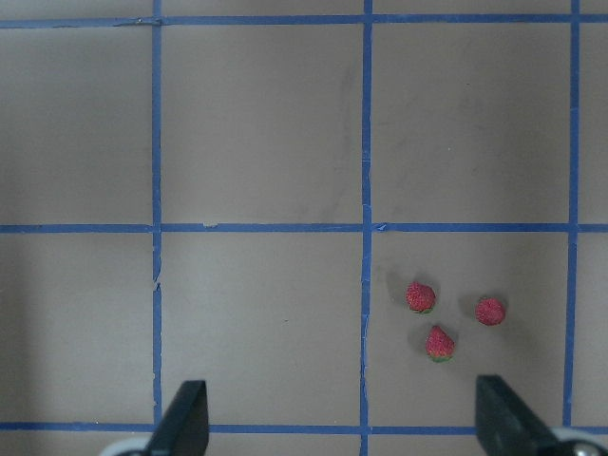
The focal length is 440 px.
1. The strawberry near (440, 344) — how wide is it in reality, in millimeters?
Looks like 33 mm.
